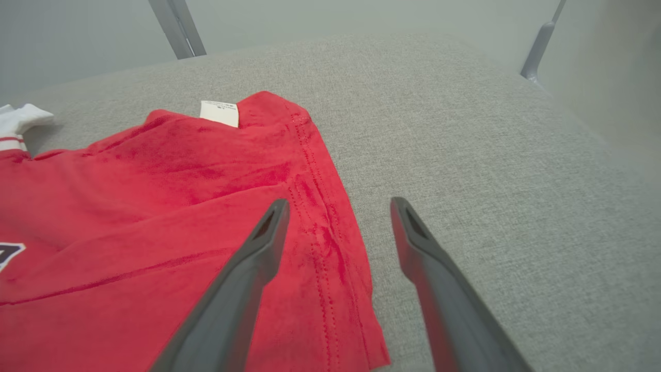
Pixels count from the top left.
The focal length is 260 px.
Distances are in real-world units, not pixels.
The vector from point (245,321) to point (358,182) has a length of 12.4 centimeters.
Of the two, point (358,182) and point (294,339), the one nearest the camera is point (294,339).
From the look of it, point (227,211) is 15.3 centimeters from the camera.
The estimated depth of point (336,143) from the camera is 20.2 centimeters.
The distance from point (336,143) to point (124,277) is 15.7 centimeters.
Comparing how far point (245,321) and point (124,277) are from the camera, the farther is point (124,277).
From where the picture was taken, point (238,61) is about 31.0 centimeters away.
